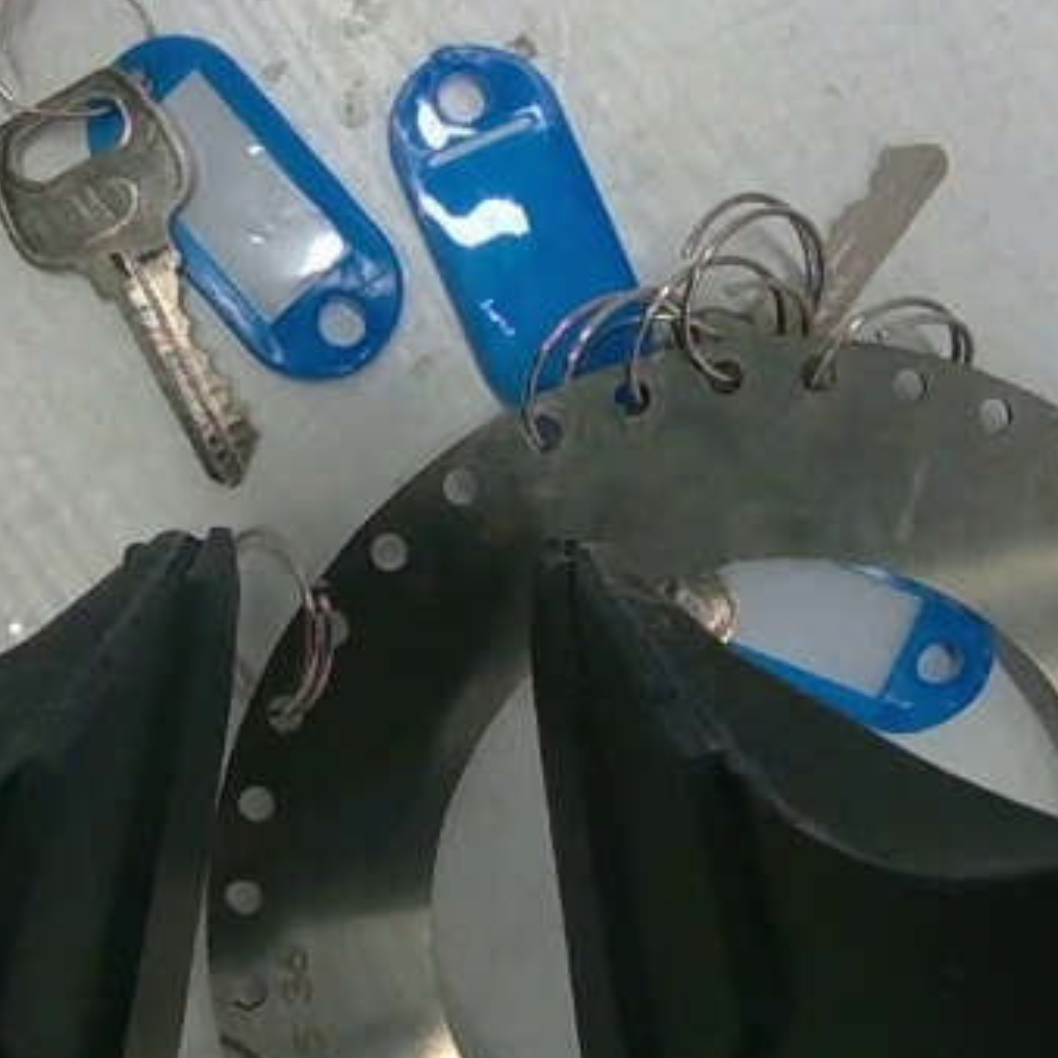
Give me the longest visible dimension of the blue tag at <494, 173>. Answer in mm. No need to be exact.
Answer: 38
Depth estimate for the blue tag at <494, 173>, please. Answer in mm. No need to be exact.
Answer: 170
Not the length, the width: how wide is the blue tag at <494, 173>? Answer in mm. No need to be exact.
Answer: 22
